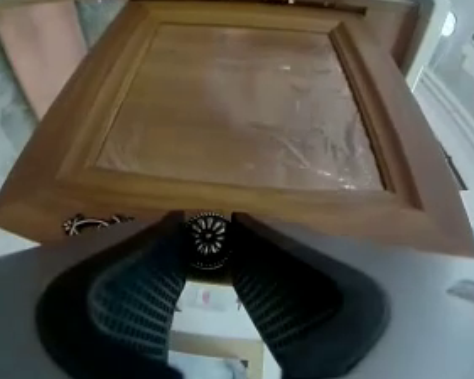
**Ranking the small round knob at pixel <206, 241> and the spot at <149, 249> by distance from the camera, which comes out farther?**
the small round knob at pixel <206, 241>

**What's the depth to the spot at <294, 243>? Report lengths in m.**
0.084 meters

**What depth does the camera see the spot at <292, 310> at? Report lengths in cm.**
8.1 centimeters

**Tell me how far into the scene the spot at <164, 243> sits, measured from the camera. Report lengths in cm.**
9.1 centimeters

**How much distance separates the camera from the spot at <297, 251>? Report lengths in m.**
0.079 meters

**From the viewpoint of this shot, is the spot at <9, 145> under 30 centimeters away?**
no

